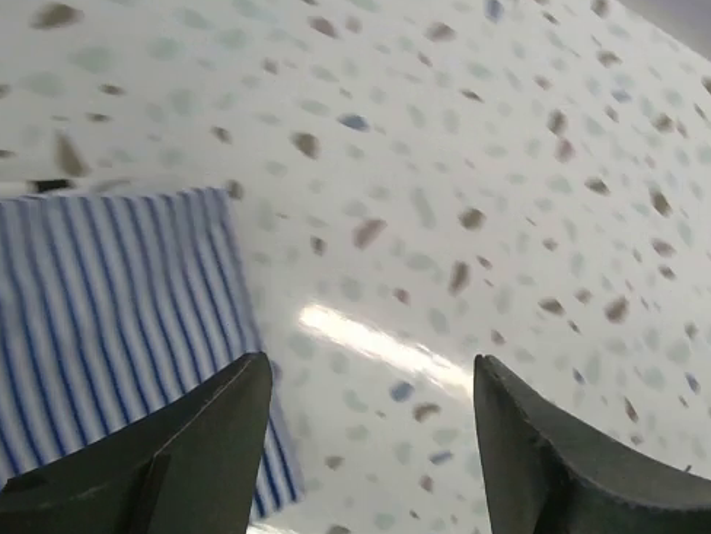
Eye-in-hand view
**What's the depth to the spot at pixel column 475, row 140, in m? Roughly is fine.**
0.42

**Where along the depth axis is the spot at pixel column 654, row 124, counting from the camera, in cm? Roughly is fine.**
46

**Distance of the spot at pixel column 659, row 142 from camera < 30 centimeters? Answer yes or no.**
no

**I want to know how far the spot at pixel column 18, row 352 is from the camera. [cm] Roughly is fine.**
27

